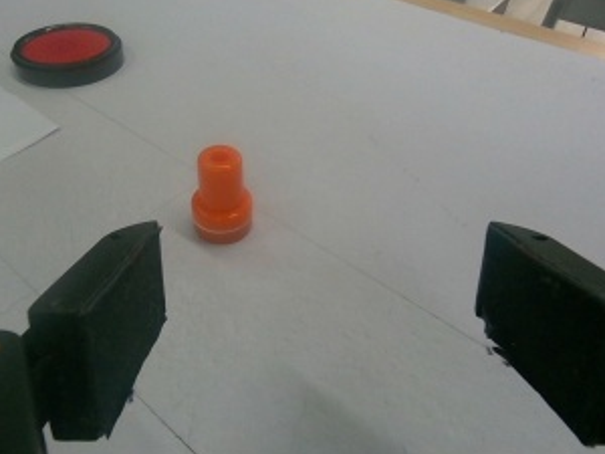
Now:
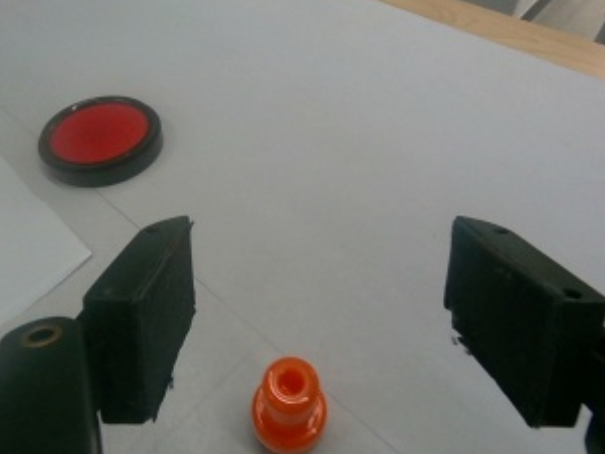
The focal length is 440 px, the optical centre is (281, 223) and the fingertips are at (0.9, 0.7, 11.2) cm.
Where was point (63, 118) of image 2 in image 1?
[37, 35]
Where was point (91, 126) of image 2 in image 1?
[60, 41]
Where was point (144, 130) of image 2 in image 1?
[106, 46]
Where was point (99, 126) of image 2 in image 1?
[67, 42]
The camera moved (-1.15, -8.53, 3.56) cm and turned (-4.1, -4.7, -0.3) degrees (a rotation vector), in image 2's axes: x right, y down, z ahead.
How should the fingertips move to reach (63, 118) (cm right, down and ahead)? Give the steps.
In image 1: (37, 35)
Lens distortion: small
Without the rotation = (37, 35) rotated by (4.1, 4.7, 0.3) degrees = (76, 4)
Disparity in y = 4 - 118 = -114 px
Pixels from centre = 4 - 223 = -219 px
Depth = (focal length * move down - pixels from centre * move ahead) / disparity = (440 * (-8.53) - (-219) * 3.56) / (-114) = (-3753.2 - (-779.64)) / (-114) = -2973.56 / (-114) = 26.1 cm
Right of the camera = (x - centre x) * depth / focal length = (63 - 281) * 26.1 / 440 = -12.9 cm
Down from the camera = (y - centre y) * depth / focal length = (118 - 223) * 26.1 / 440 = -6.2 cm
From the fingertips = (right, down, depth) - fingertips = (-12.9, -6.2, 26.1) - (0.9, 0.7, 11.2) = (-13.8, -6.9, 14.9) cm
Between the fingers? no
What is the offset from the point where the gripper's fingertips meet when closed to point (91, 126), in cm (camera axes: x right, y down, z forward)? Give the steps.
In image 1: (60, 41)
Lens distortion: small
Without the rotation = (60, 41) rotated by (4.1, 4.7, 0.3) degrees = (98, 10)
Disparity in y = 10 - 126 = -116 px
Pixels from centre = 10 - 223 = -213 px
Depth = (focal length * move down - pixels from centre * move ahead) / disparity = (440 * (-8.53) - (-213) * 3.56) / (-116) = (-3753.2 - (-758.28)) / (-116) = -2994.92 / (-116) = 25.8 cm
Right of the camera = (x - centre x) * depth / focal length = (91 - 281) * 25.8 / 440 = -11.1 cm
Down from the camera = (y - centre y) * depth / focal length = (126 - 223) * 25.8 / 440 = -5.7 cm
From the fingertips = (right, down, depth) - fingertips = (-11.1, -5.7, 25.8) - (0.9, 0.7, 11.2) = (-12.0, -6.4, 14.6) cm
Between the fingers? no
